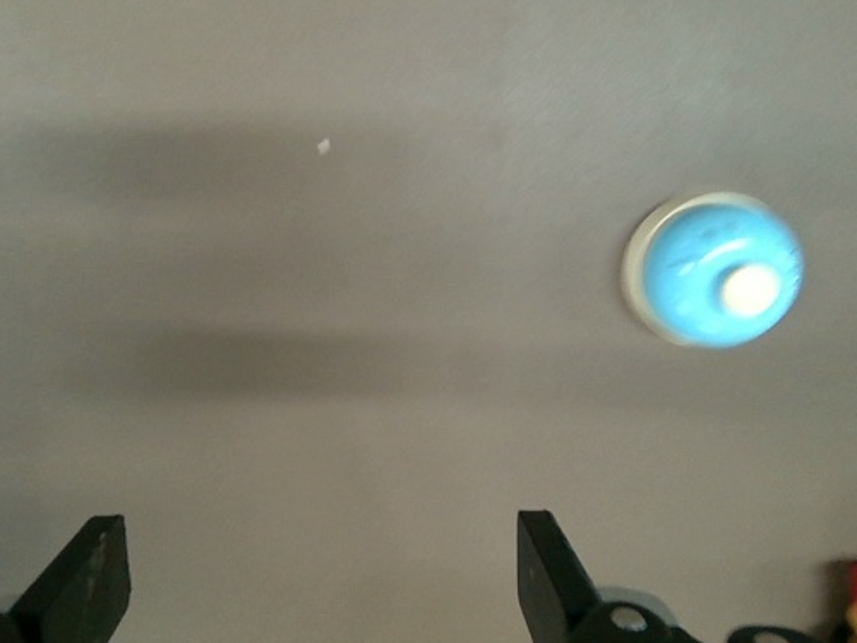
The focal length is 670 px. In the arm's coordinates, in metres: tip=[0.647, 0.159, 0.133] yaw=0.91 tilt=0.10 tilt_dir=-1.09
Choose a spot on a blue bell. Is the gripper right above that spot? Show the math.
Blue bell: at (713, 270)
Spot straight below the gripper: (351, 353)
Offset right in the image ≈ 0.140 m
Offset up in the image ≈ 0.044 m
Image right, in the arm's axes = (cos(yaw), sin(yaw)) = (cos(0.91), sin(0.91)) = (0.614, 0.790)
Image up, in the arm's axes = (-sin(yaw), cos(yaw)) = (-0.790, 0.614)
Move = offset right · image right + offset up · image up = 0.140 · (0.614, 0.790) + 0.044 · (-0.790, 0.614) = (0.051, 0.138) m
New position = tip + move = (0.647, 0.159) + (0.051, 0.138) = (0.698, 0.297) m
Distance to move = √(0.051² + 0.138²) = 0.147 m
Lined up (within 0.02 m)? 0.147 ≥ 0.02, so no
